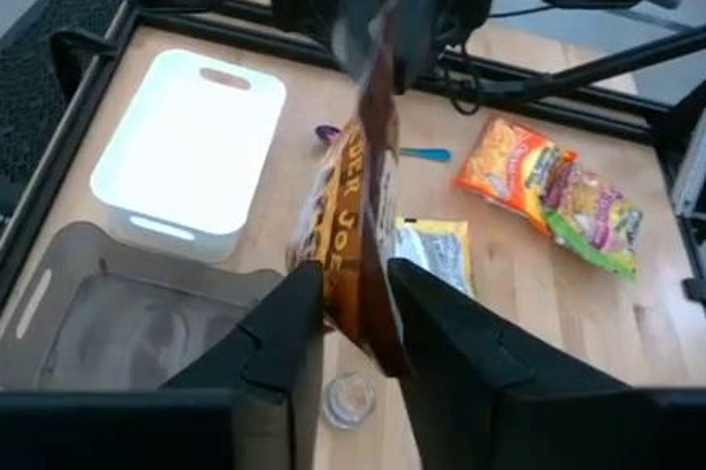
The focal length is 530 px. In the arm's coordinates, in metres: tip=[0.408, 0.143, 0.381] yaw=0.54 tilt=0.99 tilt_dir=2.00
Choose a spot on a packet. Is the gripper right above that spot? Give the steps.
Packet: pixel (357, 238)
Spot straight below the gripper: (349, 275)
Gap right in the picture ≈ -0.003 m
Gap up in the picture ≈ -0.001 m
Picture right, in the arm's axes = (cos(yaw), sin(yaw)) = (cos(0.54), sin(0.54)) = (0.858, 0.514)
Picture up, in the arm's axes = (-sin(yaw), cos(yaw)) = (-0.514, 0.858)
Move = gap right × picture right + gap up × picture up = -0.003 × (0.858, 0.514) + (-0.001) × (-0.514, 0.858) = (-0.002, -0.002) m
Goal = tip + move = (0.408, 0.143) + (-0.002, -0.002) = (0.406, 0.141) m
Length of the move = √((-0.002)² + (-0.002)²) = 0.003 m
Lined up (within 0.02 m)? 0.003 < 0.02, so yes
